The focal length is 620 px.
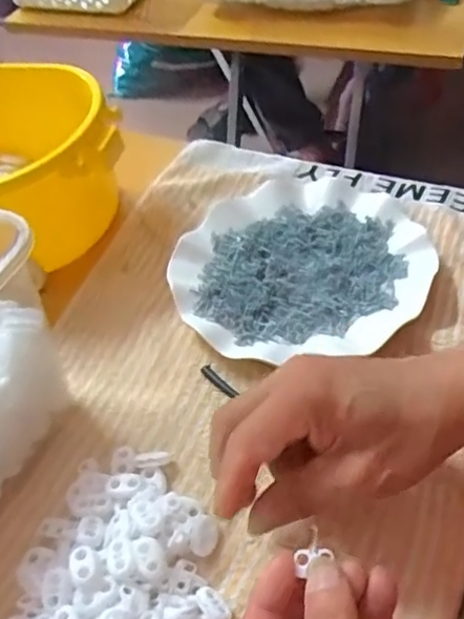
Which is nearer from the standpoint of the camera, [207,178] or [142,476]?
[142,476]

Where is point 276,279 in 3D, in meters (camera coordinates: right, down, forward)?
(0.033, -0.022, 0.450)

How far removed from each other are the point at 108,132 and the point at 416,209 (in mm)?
247

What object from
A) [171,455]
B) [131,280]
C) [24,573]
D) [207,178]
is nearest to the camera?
[24,573]

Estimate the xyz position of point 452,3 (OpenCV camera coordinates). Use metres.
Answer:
(0.275, -0.377, 0.770)

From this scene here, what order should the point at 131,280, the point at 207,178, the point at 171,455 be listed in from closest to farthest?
the point at 171,455 < the point at 131,280 < the point at 207,178

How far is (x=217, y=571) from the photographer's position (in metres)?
0.332

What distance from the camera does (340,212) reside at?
484 millimetres

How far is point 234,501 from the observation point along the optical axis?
0.295 meters

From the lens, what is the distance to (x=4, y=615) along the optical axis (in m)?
0.342

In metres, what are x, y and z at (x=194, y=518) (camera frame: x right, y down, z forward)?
(-0.021, 0.119, 0.345)

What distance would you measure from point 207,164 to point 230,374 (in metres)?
0.238

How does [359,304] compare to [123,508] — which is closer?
[123,508]

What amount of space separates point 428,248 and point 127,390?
23.6cm

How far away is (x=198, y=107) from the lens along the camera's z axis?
157.8 cm

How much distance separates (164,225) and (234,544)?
27.7 cm

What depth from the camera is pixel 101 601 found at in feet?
1.028

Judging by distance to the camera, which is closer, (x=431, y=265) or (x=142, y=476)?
(x=142, y=476)

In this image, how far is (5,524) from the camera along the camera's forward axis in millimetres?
379

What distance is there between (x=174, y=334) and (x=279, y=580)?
221mm

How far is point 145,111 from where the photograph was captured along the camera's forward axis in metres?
1.603

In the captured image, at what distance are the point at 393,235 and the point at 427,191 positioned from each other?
0.082 m

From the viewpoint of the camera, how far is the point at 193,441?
1.263 feet
